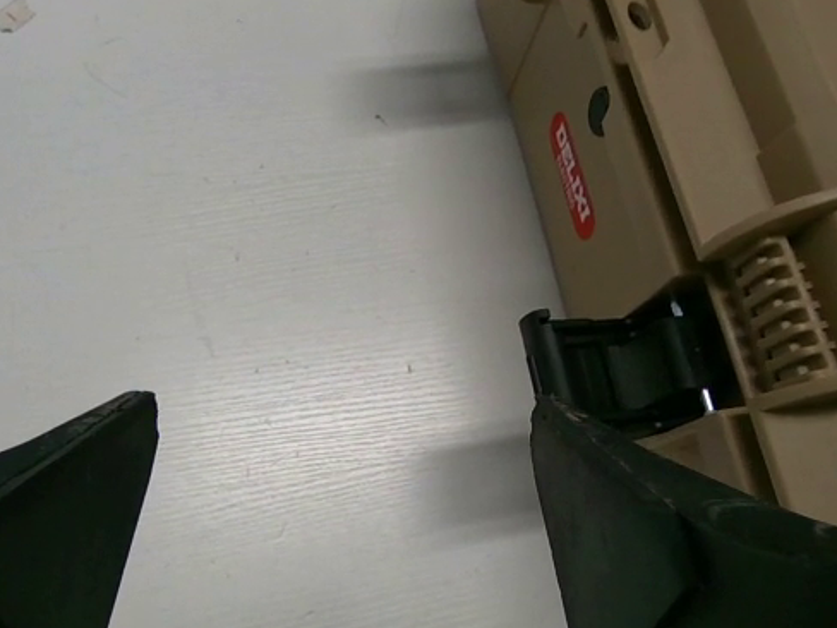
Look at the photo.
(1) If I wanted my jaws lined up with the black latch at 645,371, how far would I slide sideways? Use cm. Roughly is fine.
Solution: right by 12
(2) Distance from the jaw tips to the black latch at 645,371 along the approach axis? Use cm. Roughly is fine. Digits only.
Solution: 8
